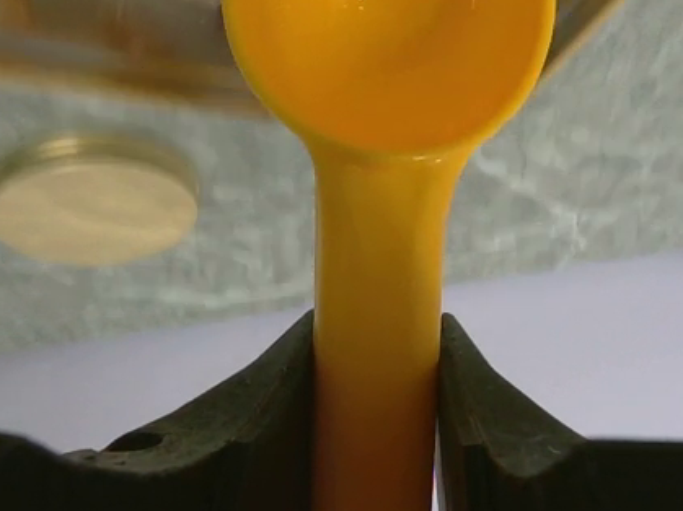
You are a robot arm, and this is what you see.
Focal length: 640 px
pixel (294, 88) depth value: 10.2 cm
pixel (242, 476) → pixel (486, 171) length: 29.4 cm
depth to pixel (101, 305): 37.9 cm
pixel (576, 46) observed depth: 26.3 cm
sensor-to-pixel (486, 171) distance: 34.0 cm
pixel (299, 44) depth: 10.2 cm
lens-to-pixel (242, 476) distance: 6.8 cm
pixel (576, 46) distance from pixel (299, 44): 20.0 cm
